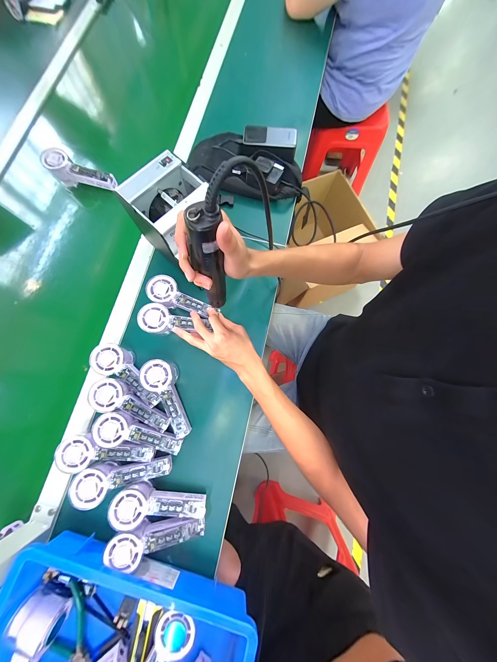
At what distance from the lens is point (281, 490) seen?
3.394 feet

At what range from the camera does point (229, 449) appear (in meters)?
0.434

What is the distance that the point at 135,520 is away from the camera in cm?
34.0

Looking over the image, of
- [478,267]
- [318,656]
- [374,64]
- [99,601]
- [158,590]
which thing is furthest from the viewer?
[374,64]

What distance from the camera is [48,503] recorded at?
0.393 metres

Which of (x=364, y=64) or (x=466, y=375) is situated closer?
(x=466, y=375)

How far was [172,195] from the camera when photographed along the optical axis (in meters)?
0.420

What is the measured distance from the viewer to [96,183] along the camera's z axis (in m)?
0.528

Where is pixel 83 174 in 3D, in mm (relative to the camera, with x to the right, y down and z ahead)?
(-400, -381, 517)

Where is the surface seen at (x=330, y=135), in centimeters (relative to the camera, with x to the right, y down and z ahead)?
(38.2, -91.4, 99.7)

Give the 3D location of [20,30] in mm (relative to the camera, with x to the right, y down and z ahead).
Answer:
(-781, -1029, 729)

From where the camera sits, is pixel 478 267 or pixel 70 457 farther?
pixel 70 457

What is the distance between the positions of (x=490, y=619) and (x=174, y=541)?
0.381 meters

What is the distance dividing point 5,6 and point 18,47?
0.092 m

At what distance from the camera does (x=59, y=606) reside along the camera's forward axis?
33.2cm

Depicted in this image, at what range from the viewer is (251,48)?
0.690m

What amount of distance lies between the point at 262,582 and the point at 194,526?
0.310 meters

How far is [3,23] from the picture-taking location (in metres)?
0.713

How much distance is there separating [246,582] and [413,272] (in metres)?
0.720

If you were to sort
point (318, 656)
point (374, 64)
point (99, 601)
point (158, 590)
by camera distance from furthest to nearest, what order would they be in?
point (374, 64)
point (318, 656)
point (99, 601)
point (158, 590)

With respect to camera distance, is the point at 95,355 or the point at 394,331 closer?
the point at 394,331

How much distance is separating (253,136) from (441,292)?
1.852ft

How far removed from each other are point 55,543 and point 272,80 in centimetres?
143.1
